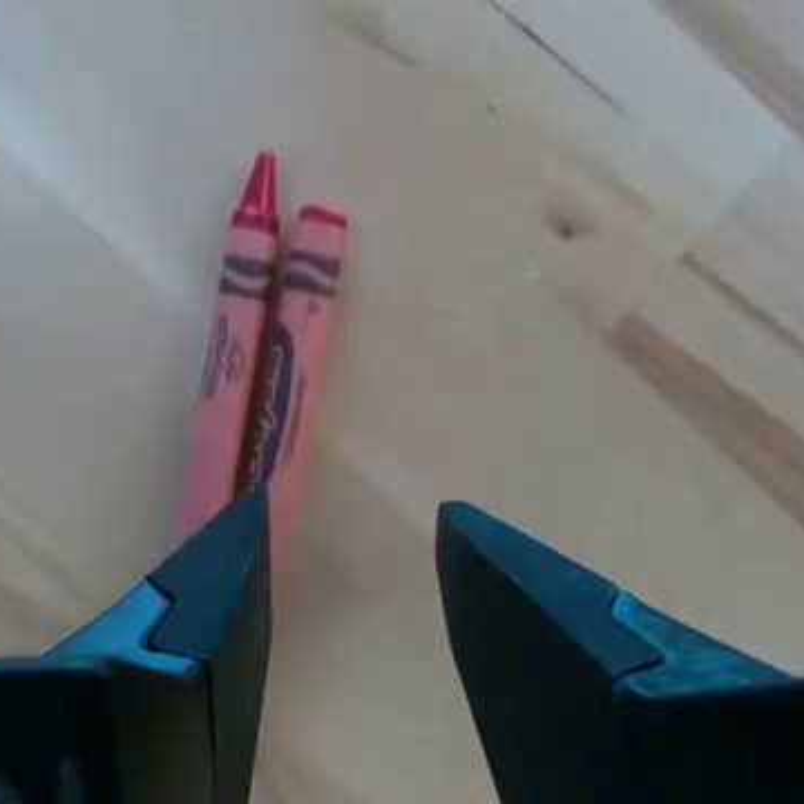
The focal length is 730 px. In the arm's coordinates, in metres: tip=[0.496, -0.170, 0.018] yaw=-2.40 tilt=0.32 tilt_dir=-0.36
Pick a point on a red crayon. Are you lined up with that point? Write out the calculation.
Red crayon: at (298, 338)
Where the gripper would land: (379, 500)
Gap right in the picture ≈ -0.014 m
Gap up in the picture ≈ 0.028 m
Picture right, in the arm's axes = (cos(yaw), sin(yaw)) = (cos(-2.40), sin(-2.40)) = (-0.737, -0.675)
Picture up, in the arm's axes = (-sin(yaw), cos(yaw)) = (0.675, -0.737)
Move = gap right × picture right + gap up × picture up = -0.014 × (-0.737, -0.675) + 0.028 × (0.675, -0.737) = (0.029, -0.011) m
New position = tip + move = (0.496, -0.170) + (0.029, -0.011) = (0.525, -0.181) m
Length of the move = √(0.029² + (-0.011)²) = 0.031 m
Lined up (within 0.02 m)? 0.031 ≥ 0.02, so no
